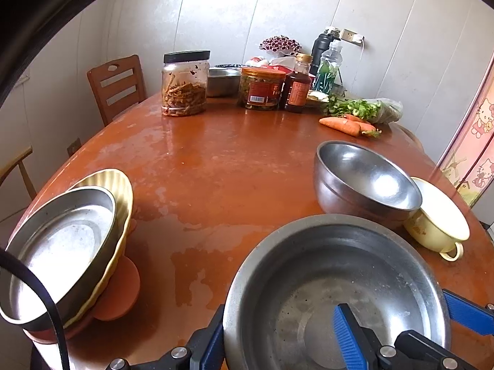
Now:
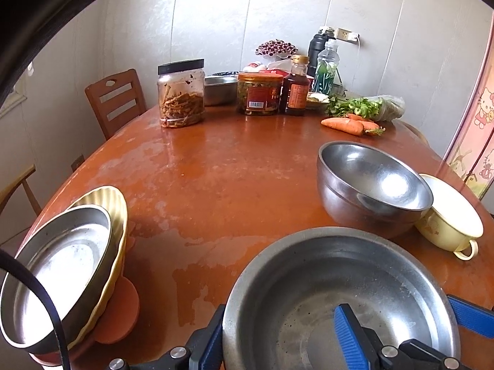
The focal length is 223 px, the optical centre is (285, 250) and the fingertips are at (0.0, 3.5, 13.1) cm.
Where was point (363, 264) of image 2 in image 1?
[361, 252]
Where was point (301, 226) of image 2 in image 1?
[295, 218]
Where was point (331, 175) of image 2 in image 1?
[327, 172]
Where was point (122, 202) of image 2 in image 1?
[127, 185]
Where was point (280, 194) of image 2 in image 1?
[276, 187]
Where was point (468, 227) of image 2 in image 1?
[455, 230]
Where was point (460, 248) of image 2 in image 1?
[446, 250]
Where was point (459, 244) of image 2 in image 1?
[445, 246]
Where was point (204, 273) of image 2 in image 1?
[202, 257]
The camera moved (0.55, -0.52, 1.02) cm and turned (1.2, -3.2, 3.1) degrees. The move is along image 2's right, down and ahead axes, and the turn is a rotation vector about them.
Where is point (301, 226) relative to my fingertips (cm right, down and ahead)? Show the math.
In image 1: (295, 218)
Lens distortion: small
Without the rotation = (295, 218) rotated by (-1.2, 3.2, -3.1) degrees = (306, 222)
Shift in x = 306 - 301 = 5 px, too small to triangulate
Depth ≈ 21.3 cm
Right of the camera = (x - centre x) × depth / focal length = (301 - 285) × 21.3 / 223 = 1.5 cm
Down from the camera = (y - centre y) × depth / focal length = (226 - 250) × 21.3 / 223 = -2.3 cm
Offset = (right, down, depth) - fingertips = (1.5, -2.3, 21.3) - (0.0, 3.5, 13.1) = (1.5, -5.8, 8.2) cm
Between the fingers? no
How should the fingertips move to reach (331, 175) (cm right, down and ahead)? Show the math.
In image 1: (327, 172)
Lens distortion: small
Without the rotation = (327, 172) rotated by (-1.2, 3.2, -3.1) degrees = (335, 174)
Shift in x = 335 - 331 = 4 px, too small to triangulate
Depth ≈ 16.4 cm
Right of the camera ≈ 3.6 cm
Down from the camera ≈ -5.9 cm
Offset = (right, down, depth) - fingertips = (3.6, -5.9, 16.4) - (0.0, 3.5, 13.1) = (3.6, -9.4, 3.3) cm
Between the fingers? no
